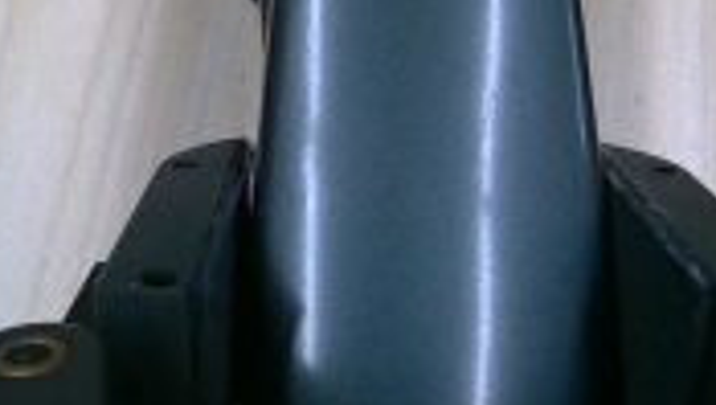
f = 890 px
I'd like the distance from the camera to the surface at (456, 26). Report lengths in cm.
It's about 9.6 centimetres away.
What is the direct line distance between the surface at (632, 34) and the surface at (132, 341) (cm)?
roughly 14.3 centimetres
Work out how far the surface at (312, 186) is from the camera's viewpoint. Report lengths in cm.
Close to 9.3 centimetres.
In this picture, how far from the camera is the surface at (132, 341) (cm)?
That's 7.6 centimetres.
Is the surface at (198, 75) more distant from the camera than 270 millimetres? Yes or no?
No
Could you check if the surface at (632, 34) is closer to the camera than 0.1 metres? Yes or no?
No
